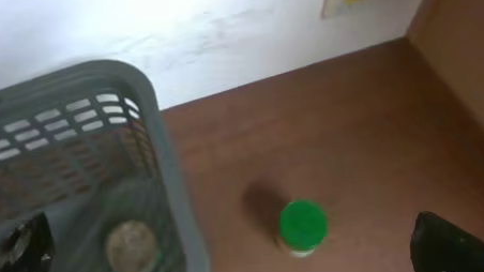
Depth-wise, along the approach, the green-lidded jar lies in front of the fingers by 30.3 centimetres.
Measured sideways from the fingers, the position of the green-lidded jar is 9.4 centimetres to the right.
